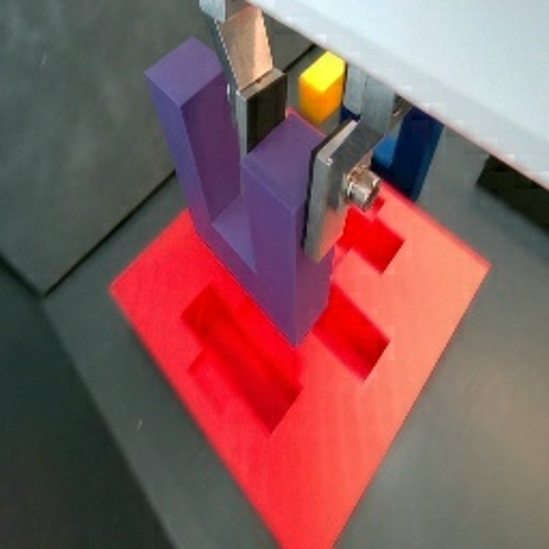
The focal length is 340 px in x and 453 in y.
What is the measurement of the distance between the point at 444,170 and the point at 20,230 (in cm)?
46.6

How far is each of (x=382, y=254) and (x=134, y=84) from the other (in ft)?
1.001

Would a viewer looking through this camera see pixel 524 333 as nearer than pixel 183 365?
No

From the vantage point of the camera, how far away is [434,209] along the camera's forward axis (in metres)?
0.371

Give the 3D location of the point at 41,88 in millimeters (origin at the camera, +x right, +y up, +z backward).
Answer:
(-229, 143, -336)

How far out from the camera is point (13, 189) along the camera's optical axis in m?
0.332

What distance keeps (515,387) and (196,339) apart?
276mm

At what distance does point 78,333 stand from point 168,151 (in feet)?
0.606

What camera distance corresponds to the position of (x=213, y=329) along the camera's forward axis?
0.318 metres

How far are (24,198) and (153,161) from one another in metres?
0.133

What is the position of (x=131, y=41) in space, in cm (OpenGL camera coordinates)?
(-15.2, 19.7, -37.1)

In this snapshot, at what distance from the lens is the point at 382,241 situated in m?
0.312

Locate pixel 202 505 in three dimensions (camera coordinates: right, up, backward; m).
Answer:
(-0.052, -0.137, -0.266)

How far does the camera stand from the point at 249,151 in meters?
0.141

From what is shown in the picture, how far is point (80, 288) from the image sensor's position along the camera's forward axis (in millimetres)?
357

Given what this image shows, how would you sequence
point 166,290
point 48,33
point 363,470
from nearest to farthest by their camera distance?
point 363,470
point 166,290
point 48,33

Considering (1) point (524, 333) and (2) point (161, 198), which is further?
(2) point (161, 198)

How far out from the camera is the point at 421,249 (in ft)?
0.946

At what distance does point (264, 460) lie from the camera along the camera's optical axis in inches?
9.01

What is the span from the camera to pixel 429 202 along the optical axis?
37.5 centimetres

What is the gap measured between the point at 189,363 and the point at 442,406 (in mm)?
215

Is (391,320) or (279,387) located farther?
(279,387)

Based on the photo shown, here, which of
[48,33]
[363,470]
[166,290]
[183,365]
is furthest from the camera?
[48,33]
